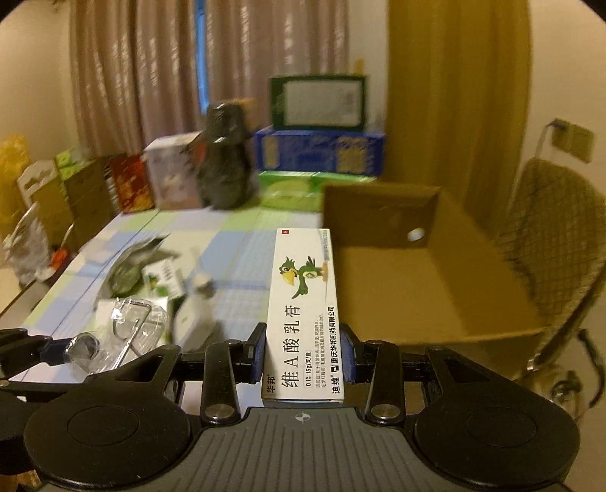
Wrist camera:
Which would more easily pass through a narrow gap, the cardboard box seen at (308, 151) or the white carton seen at (302, 369)?
The white carton
Is this statement false or true: the cardboard box seen at (308, 151) is smaller than the white carton seen at (302, 369) in real life?
False
